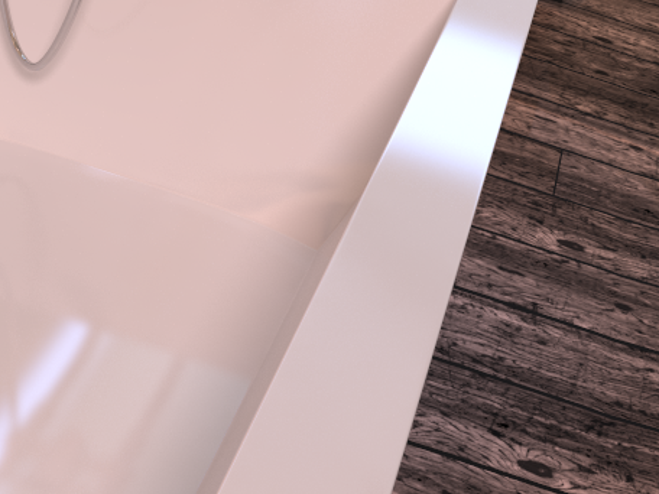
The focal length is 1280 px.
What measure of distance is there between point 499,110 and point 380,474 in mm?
530

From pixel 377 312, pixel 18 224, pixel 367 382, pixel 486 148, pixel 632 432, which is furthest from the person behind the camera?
pixel 632 432

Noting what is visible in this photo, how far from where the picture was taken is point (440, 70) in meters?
1.26

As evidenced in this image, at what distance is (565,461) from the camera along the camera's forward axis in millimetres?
1878

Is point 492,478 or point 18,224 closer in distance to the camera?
point 18,224

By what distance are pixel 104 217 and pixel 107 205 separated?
26mm

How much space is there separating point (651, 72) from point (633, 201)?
0.68 meters

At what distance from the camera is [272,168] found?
163 cm

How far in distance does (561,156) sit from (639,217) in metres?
0.23

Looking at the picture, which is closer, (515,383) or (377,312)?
(377,312)

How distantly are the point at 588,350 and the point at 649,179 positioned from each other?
2.21 feet

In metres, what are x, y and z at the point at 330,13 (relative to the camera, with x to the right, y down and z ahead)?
(0.00, -0.28, 1.55)

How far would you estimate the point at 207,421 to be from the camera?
1.33m

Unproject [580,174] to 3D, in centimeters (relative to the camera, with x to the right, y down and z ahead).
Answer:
(51, -15, 260)

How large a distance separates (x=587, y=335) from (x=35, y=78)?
3.34 ft

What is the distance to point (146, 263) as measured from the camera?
1520mm

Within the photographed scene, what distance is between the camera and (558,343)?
2.11m

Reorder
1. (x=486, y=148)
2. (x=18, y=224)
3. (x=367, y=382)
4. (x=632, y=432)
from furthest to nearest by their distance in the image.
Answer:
(x=632, y=432), (x=18, y=224), (x=486, y=148), (x=367, y=382)

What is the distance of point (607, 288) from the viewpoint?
2.28m

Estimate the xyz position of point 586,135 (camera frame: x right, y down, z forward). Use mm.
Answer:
(558, -244, 2756)

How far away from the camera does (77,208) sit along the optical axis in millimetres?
1575

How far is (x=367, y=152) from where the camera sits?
1.60 metres
